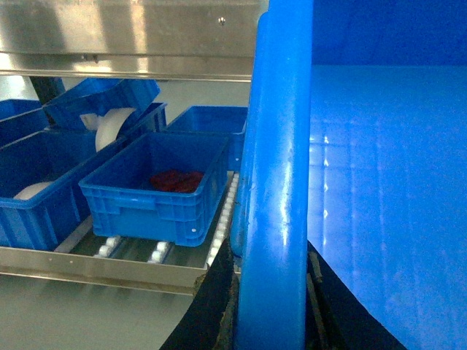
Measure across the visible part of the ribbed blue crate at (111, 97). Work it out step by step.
True size: about 47.9 cm
Edges: (47, 112), (157, 87)
Size in pixels = sqrt((157 - 47)^2 + (112 - 87)^2) = 113 px
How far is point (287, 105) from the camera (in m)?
0.087
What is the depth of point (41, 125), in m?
1.164
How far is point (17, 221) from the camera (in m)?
0.732
